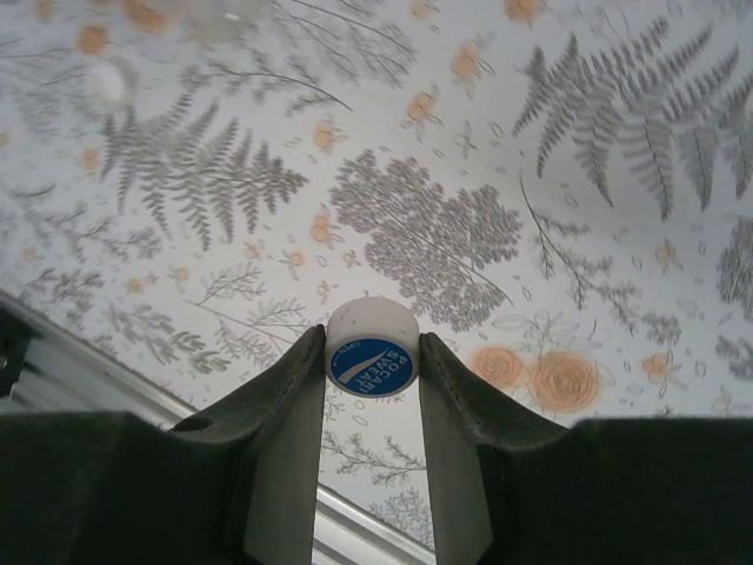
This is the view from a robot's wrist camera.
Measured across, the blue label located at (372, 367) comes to 24mm.
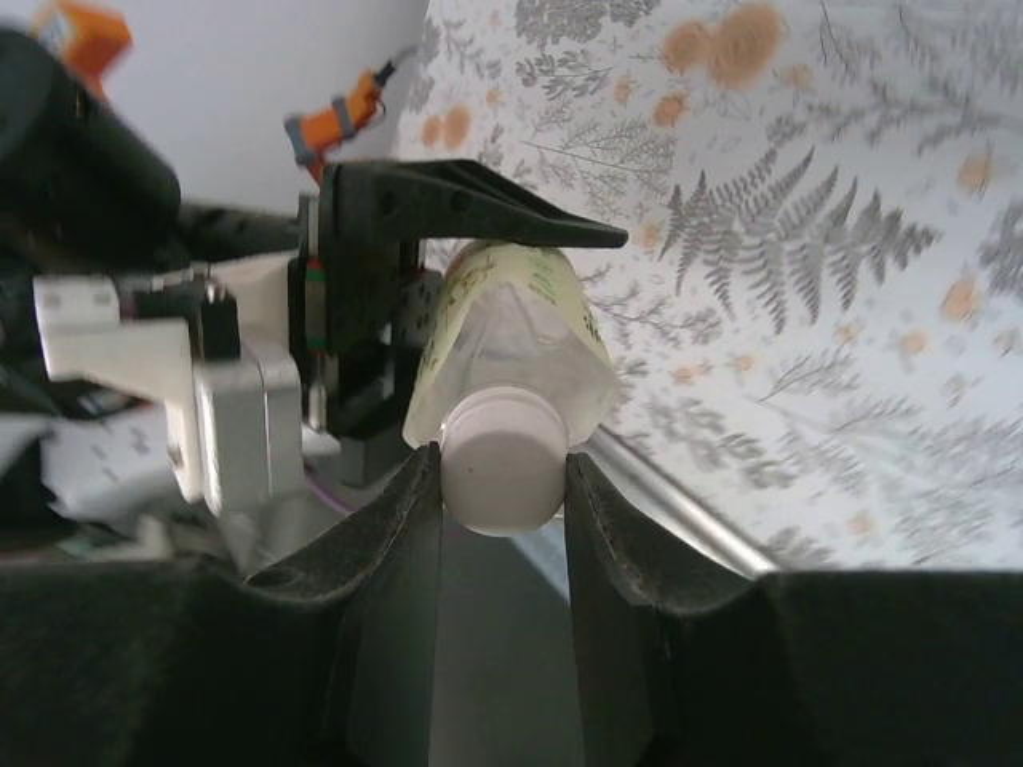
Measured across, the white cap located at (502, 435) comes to 27mm.
